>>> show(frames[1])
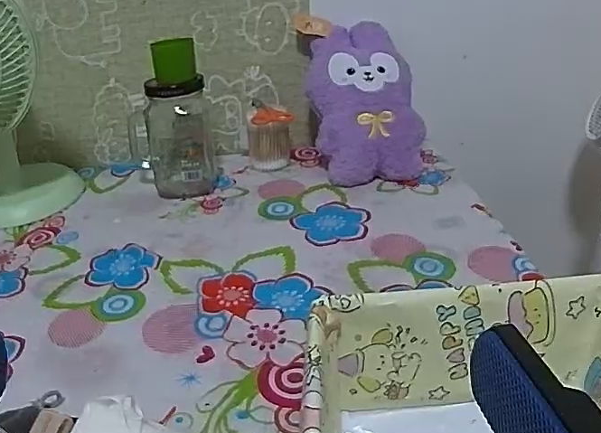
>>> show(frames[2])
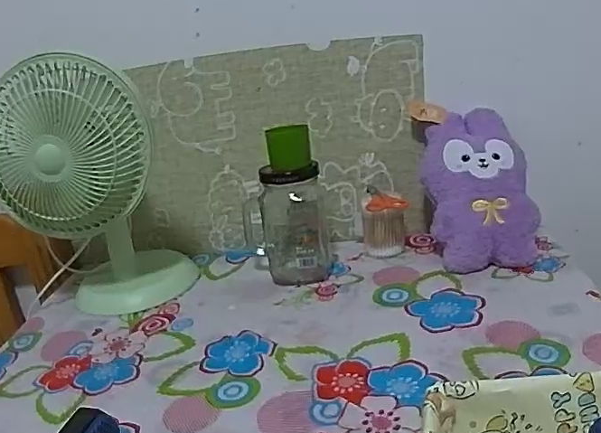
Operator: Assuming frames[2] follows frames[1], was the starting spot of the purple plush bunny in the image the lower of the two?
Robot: no
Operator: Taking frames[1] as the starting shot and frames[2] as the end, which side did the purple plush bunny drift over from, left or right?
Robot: left
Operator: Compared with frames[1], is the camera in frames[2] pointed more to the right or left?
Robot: left
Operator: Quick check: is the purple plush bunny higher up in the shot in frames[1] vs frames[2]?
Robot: yes
